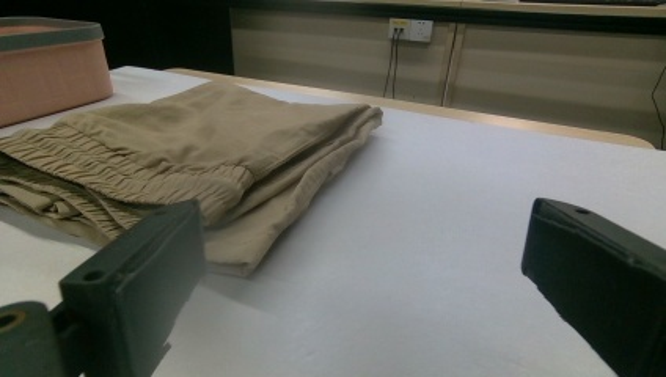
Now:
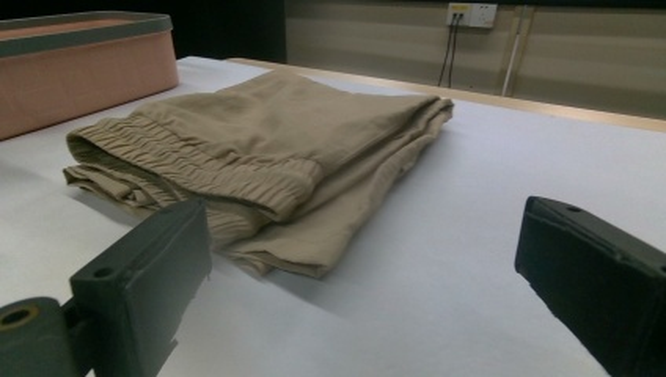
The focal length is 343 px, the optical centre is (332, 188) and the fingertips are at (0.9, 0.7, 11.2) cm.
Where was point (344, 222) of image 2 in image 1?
[270, 222]
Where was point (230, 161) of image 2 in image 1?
[161, 170]
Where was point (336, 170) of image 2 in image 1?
[267, 175]
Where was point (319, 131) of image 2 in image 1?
[253, 139]
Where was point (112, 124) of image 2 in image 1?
[30, 135]
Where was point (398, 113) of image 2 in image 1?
[327, 121]
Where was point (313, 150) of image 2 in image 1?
[243, 156]
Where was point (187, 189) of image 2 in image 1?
[114, 199]
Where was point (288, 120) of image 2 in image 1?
[223, 129]
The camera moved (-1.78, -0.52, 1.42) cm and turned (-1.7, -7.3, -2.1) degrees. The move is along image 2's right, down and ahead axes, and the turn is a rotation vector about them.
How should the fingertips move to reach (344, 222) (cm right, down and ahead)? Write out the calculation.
In image 1: (270, 222)
Lens distortion: small
With the camera's turn undone = (270, 222) rotated by (1.7, 7.3, 2.1) degrees = (313, 210)
Parallax in x = 313 − 344 = -31 px
Pixels from centre = 313 − 332 = -19 px
Depth = (focal length × move right − pixels from centre × move ahead) ÷ parallax = (343 × (-1.78) − (-19) × 1.42) ÷ (-31) = (-610.54 − (-26.98)) ÷ (-31) = -583.56 ÷ (-31) = 18.8 cm
Right of the camera = (x − centre x) × depth ÷ focal length = (344 − 332) × 18.8 ÷ 343 = 0.7 cm
Down from the camera = (y − centre y) × depth ÷ focal length = (222 − 188) × 18.8 ÷ 343 = 1.9 cm
Offset = (right, down, depth) − fingertips = (0.7, 1.9, 18.8) − (0.9, 0.7, 11.2) = (-0.2, 1.2, 7.6) cm
Would the fingertips close on that exact spot? no
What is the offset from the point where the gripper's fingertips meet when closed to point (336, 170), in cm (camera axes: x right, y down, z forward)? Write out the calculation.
In image 1: (267, 175)
Lens distortion: small
With the camera's turn undone = (267, 175) rotated by (1.7, 7.3, 2.1) degrees = (312, 164)
Parallax in x = 312 − 336 = -24 px
Pixels from centre = 312 − 332 = -20 px
Depth = (focal length × move right − pixels from centre × move ahead) ÷ parallax = (343 × (-1.78) − (-20) × 1.42) ÷ (-24) = (-610.54 − (-28.4)) ÷ (-24) = -582.14 ÷ (-24) = 24.3 cm
Right of the camera = (x − centre x) × depth ÷ focal length = (336 − 332) × 24.3 ÷ 343 = 0.3 cm
Down from the camera = (y − centre y) × depth ÷ focal length = (170 − 188) × 24.3 ÷ 343 = -1.3 cm
Offset = (right, down, depth) − fingertips = (0.3, -1.3, 24.3) − (0.9, 0.7, 11.2) = (-0.6, -2.0, 13.1) cm
Would the fingertips close on that exact spot? no
